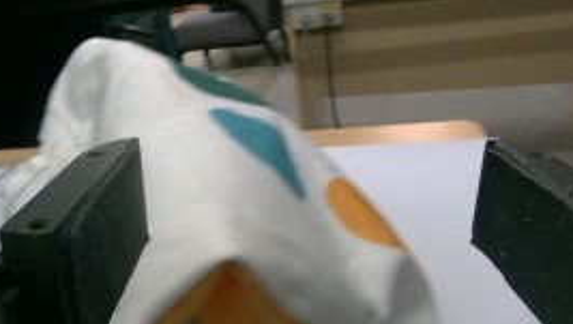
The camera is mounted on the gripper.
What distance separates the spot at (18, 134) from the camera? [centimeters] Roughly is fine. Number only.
151
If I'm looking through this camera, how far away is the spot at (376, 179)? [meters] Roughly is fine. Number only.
0.47
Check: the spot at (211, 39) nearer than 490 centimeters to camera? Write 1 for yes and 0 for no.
1
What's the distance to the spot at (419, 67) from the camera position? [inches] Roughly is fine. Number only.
64
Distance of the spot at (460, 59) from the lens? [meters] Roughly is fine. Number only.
1.61
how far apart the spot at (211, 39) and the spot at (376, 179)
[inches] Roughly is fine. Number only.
120
